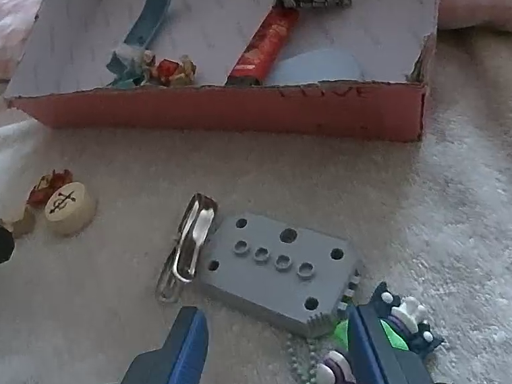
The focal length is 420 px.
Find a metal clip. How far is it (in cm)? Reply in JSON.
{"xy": [179, 270], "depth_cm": 16.8}
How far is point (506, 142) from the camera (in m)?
0.188
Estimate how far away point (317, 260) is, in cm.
16.4
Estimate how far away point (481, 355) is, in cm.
13.3
